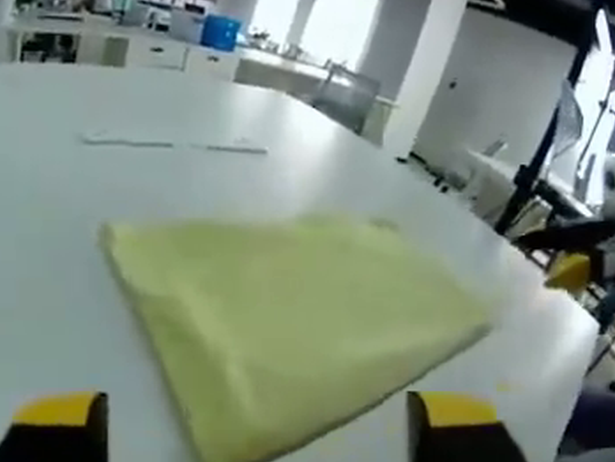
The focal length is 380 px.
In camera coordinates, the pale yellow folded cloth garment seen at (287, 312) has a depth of 29 centimetres.
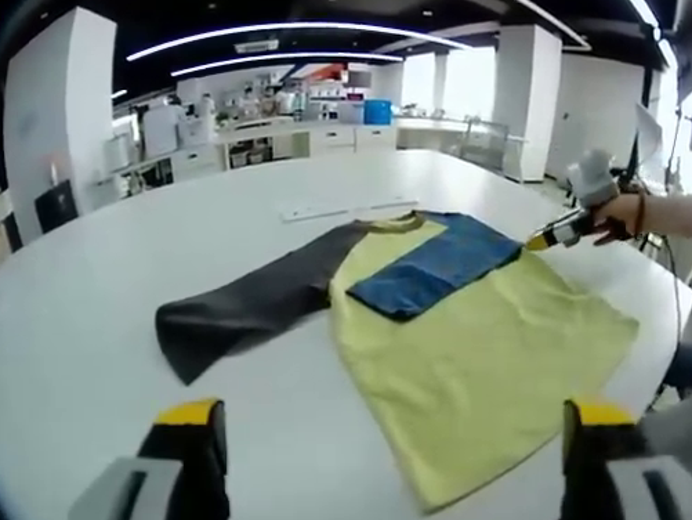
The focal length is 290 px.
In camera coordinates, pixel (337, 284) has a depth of 36 centimetres.
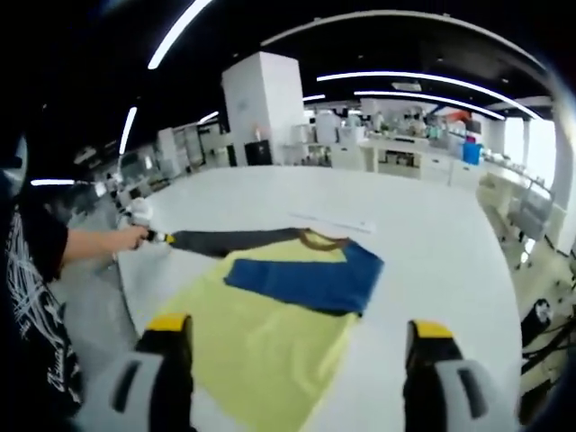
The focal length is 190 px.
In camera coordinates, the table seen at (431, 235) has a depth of 44 centimetres.
